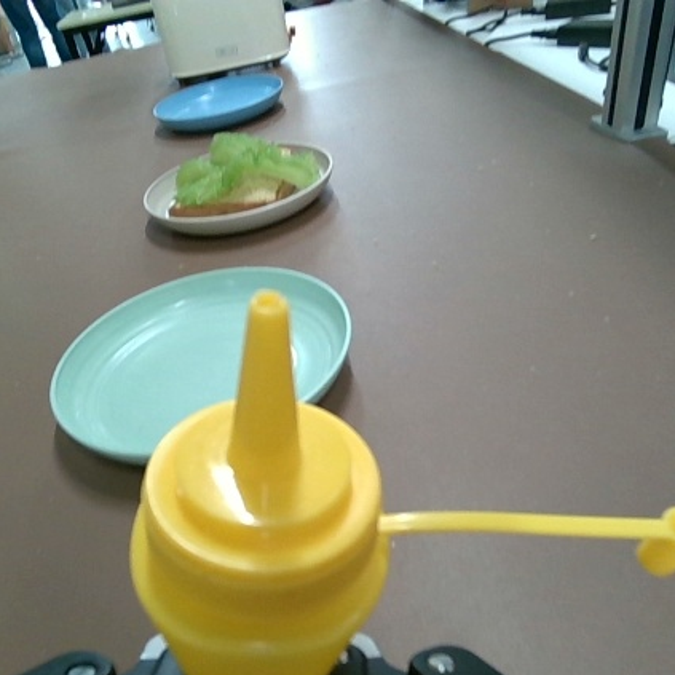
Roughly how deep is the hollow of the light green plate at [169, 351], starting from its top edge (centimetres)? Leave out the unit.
2.2
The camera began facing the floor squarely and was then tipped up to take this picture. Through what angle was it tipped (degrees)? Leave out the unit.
55
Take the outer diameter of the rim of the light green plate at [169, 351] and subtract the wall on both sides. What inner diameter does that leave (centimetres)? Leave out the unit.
18.4
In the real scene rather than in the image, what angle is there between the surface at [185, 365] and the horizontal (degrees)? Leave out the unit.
1
